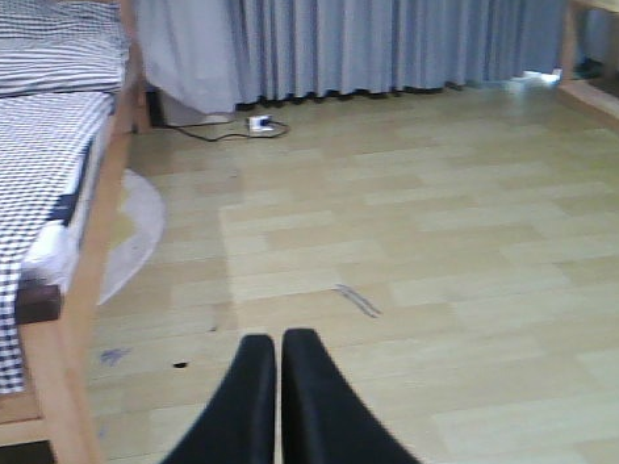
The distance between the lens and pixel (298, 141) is 2.81 m.
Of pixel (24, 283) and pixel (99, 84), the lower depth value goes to pixel (24, 283).
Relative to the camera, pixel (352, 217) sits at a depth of 2.18 m.
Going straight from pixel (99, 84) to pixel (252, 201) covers 0.67 m.
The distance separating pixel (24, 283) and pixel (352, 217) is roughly 1.30 m.
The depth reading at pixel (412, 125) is 2.95 m.
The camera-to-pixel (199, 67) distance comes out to 2.91 m.
